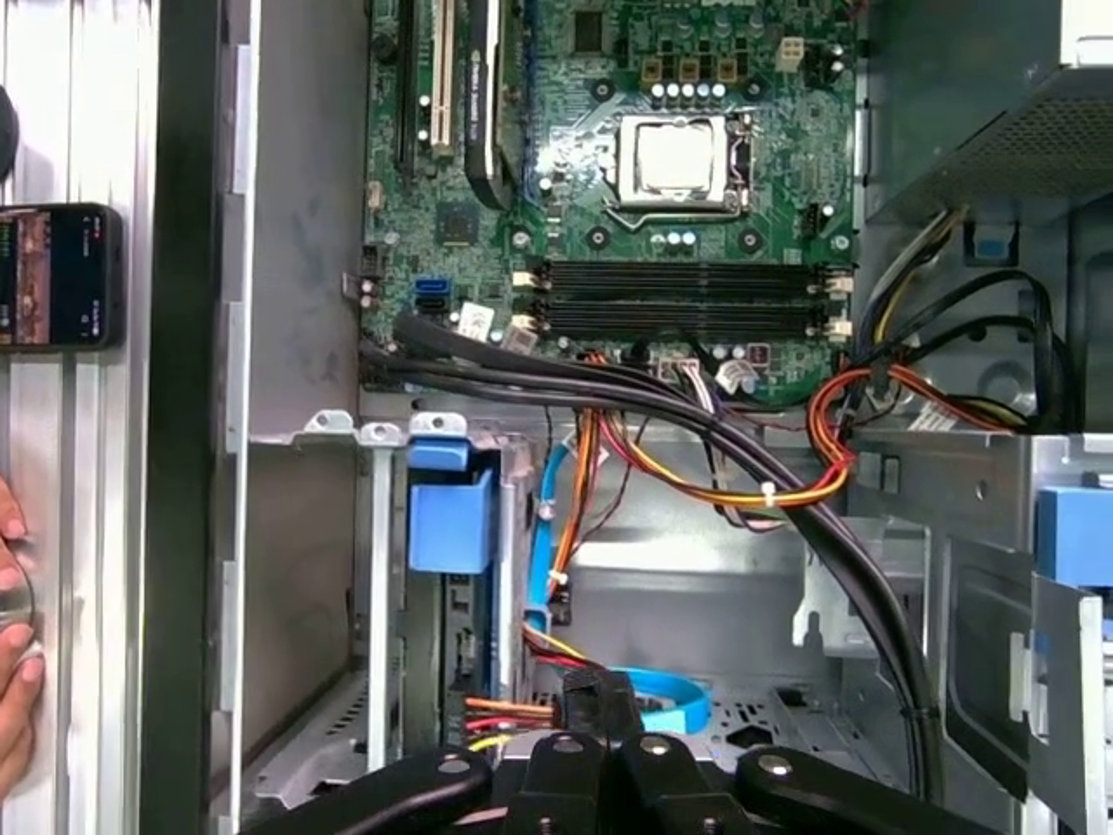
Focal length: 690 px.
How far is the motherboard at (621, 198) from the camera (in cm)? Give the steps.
Real size ≈ 24.2 cm
Edge pixels: (368, 196), (852, 201)
Size in pixels = √((852 − 368)² + (201 − 196)²) = 484 px
Distance = focal length × real size / size in pixels = 690 × 24.2 / 484 = 34.5 cm
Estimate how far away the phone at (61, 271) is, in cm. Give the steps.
Real size ≈ 7.9 cm
Edge pixels: (61, 204), (61, 350)
Size in pixels = 350 − 204 = 146 px
Distance = focal length × real size / size in pixels = 690 × 7.9 / 146 = 37.3 cm
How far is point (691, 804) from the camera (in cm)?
9.1
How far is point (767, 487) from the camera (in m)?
0.254
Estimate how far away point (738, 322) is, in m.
0.334
